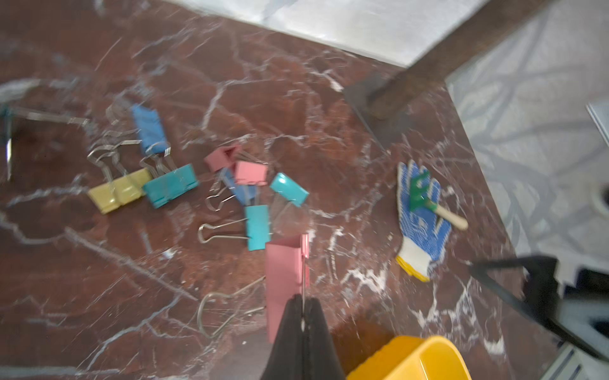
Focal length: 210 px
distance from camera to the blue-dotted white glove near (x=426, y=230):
410 millimeters
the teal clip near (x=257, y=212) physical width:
28 millimeters
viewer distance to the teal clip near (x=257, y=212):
262 millimeters
